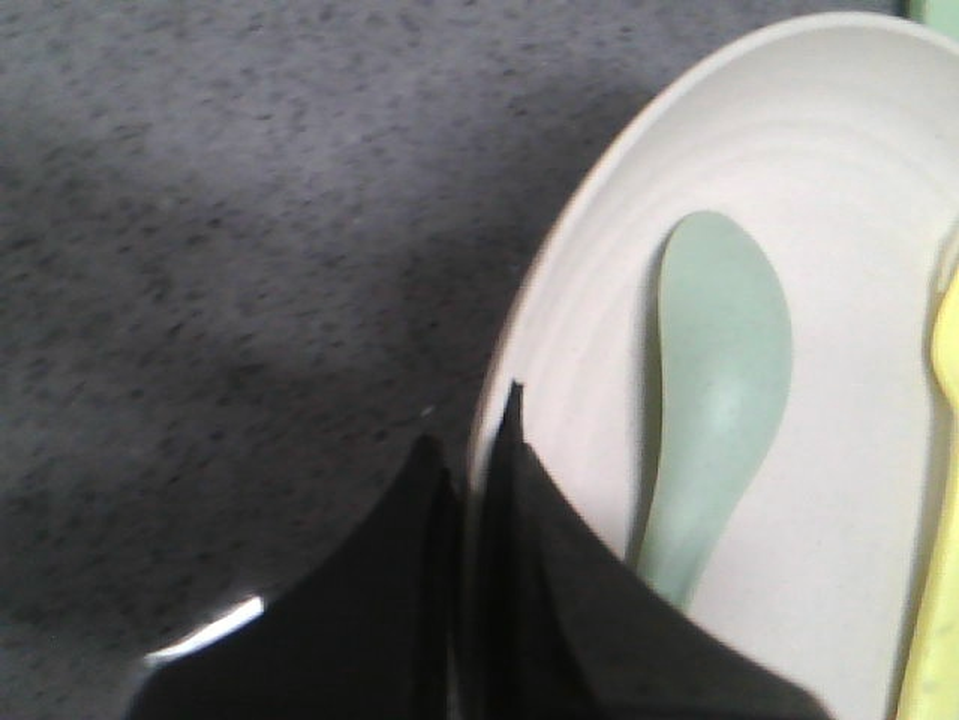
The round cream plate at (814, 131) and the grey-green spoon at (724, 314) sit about 0.052 metres from each other.
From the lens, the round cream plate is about 0.189 metres away.
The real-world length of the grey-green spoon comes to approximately 0.086 metres.
